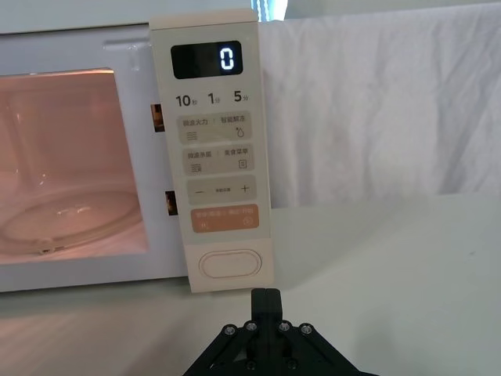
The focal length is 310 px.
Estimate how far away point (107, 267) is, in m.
0.314
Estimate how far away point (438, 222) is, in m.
0.429
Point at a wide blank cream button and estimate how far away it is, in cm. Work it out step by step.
Position in the image: (239, 262)
Endpoints: (199, 266), (260, 261)
Apparent size = sqrt((260 - 199)^2 + (266 - 261)^2) = 61 px
True size ≈ 5.7 cm
Distance = focal length * true size / apparent size = 310 * 5.7 / 61 = 29.0 cm
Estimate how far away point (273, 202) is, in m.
0.601
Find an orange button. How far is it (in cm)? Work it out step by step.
Position in the image: (225, 218)
Endpoints: (192, 221), (257, 215)
Apparent size = sqrt((257 - 192)^2 + (221 - 215)^2) = 65 px
True size ≈ 5.7 cm
Distance = focal length * true size / apparent size = 310 * 5.7 / 65 = 27.2 cm
